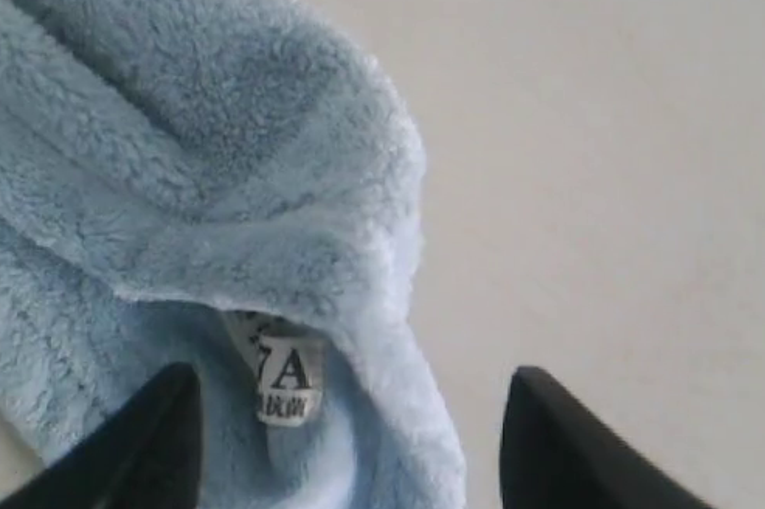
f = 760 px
Query: how far is the small white tag at pixel [284, 380] in front of gripper along the direction its pointing
A rough figure will do.
Result: ~0.05m
Query: So is the small white tag at pixel [284, 380] left of the fingers, or right of them?
Result: left
